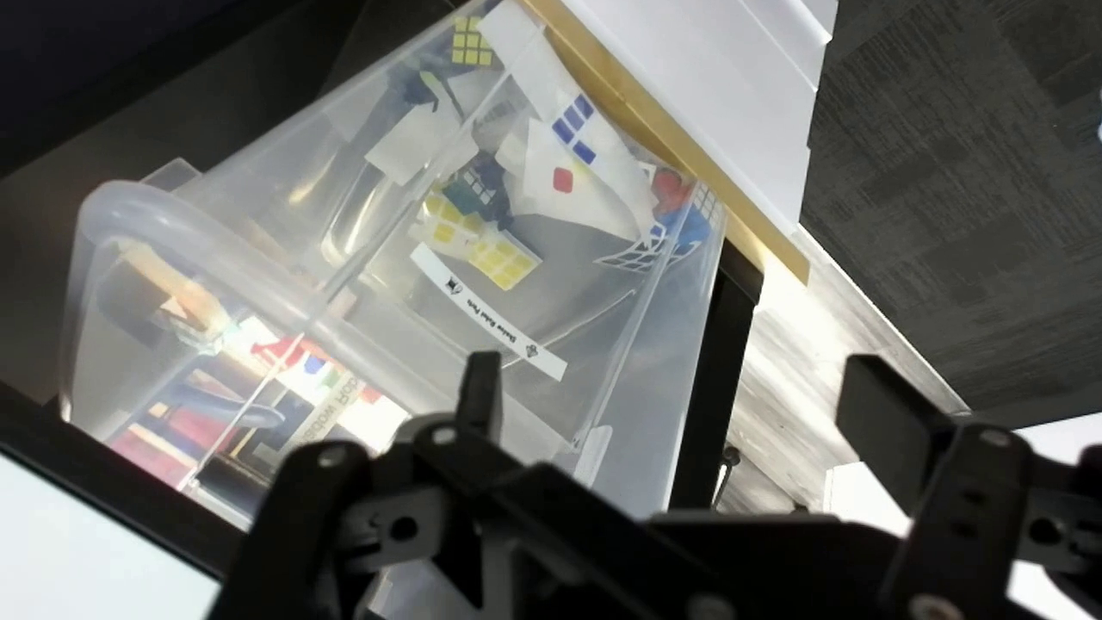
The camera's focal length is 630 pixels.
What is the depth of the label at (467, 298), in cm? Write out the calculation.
Physical span ≈ 9.3 cm
Edges: (412, 252), (562, 377)
Span in the image = sqrt((562 - 412)^2 + (377 - 252)^2) = 195 px
Distance = focal length * physical span / span in the image = 630 * 9.3 / 195 = 30.0 cm
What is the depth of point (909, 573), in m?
0.075
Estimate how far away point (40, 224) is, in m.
0.276
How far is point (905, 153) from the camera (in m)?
1.348
